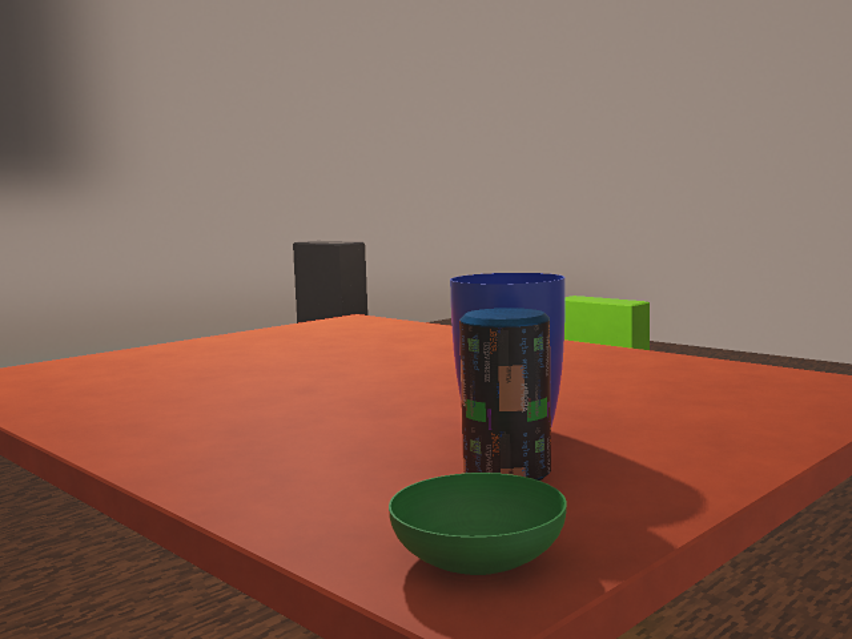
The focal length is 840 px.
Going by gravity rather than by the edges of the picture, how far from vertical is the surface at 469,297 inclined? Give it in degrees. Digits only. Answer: 0
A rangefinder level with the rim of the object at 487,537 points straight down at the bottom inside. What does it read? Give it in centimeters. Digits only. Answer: 3
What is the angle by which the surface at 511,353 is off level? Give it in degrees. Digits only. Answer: 90
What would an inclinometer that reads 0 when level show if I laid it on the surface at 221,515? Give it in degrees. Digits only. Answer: 0
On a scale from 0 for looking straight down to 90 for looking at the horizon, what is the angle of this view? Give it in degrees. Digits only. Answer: 82
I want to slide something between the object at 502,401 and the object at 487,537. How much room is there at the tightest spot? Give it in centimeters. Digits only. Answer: 7
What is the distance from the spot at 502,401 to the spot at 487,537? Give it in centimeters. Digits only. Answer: 17
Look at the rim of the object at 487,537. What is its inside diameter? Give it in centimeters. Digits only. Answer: 10
